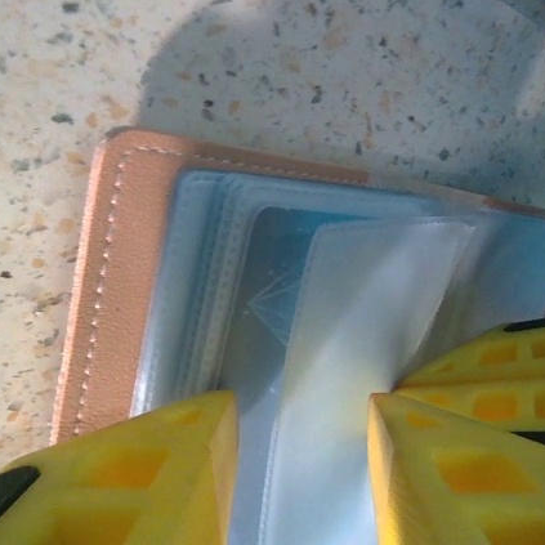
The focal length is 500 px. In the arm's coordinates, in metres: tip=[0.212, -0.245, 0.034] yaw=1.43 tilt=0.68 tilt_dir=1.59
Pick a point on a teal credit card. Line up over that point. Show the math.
Teal credit card: pixel (263, 300)
Going straight down, the gripper lands at: (263, 384)
Gap right in the image ~ 0.001 m
Gap up in the image ~ 0.018 m
Image right, in the arm's axes = (cos(yaw), sin(yaw)) = (cos(1.43), sin(1.43)) = (0.140, 0.990)
Image up, in the arm's axes = (-sin(yaw), cos(yaw)) = (-0.990, 0.140)
Move = gap right * image right + gap up * image up = 0.001 * (0.140, 0.990) + 0.018 * (-0.990, 0.140) = (-0.018, 0.004) m
Target = tip + move = (0.212, -0.245) + (-0.018, 0.004) = (0.194, -0.241) m
Distance to move = sqrt((-0.018)**2 + 0.004**2) = 0.018 m
Already lined up (within 0.02 m)? 0.018 < 0.02, so yes
